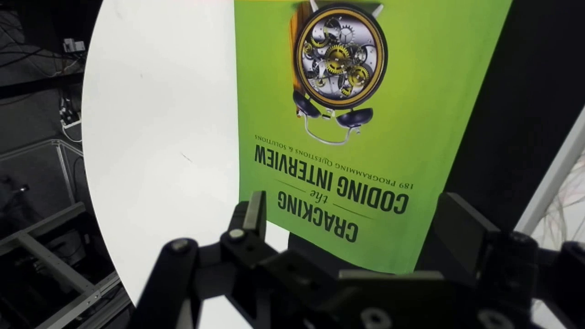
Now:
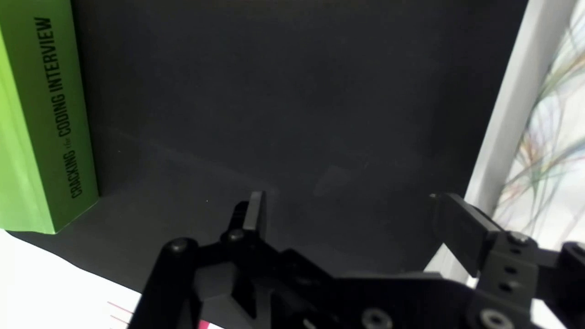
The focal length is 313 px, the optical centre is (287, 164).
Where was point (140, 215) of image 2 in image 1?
[455, 263]
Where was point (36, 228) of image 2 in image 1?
[398, 272]
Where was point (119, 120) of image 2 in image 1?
[474, 185]
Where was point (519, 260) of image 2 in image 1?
on the gripper
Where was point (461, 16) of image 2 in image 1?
out of view
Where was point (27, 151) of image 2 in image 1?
[429, 214]
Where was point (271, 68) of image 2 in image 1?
out of view
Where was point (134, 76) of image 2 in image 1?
[512, 152]
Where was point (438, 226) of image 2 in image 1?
on the gripper
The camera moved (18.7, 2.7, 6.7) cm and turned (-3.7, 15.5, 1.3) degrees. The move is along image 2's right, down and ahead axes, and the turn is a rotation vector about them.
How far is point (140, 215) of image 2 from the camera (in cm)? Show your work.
Same point in image 1: (455, 263)
Lens distortion: small
With the camera's turn undone = (455, 263) rotated by (3.7, -15.5, -1.3) degrees = (358, 230)
Disparity in x = 358 - 140 = 218 px
Pixels from centre = 358 - 287 = 71 px
Depth = (focal length · move right - pixels from centre · move ahead) / disparity = (313 · 18.7 - 71 · 6.7) / 218 = (5853.1 - 475.7) / 218 = 5377.4 / 218 = 24.7 cm
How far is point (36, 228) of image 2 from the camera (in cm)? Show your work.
Same point in image 1: (398, 272)
Lens distortion: small
With the camera's turn undone = (398, 272) rotated by (3.7, -15.5, -1.3) degrees = (310, 243)
Disparity in x = 310 - 36 = 274 px
Pixels from centre = 310 - 287 = 23 px
Depth = (focal length · move right - pixels from centre · move ahead) / disparity = (313 · 18.7 - 23 · 6.7) / 274 = (5853.1 - 154.1) / 274 = 5699 / 274 = 20.8 cm
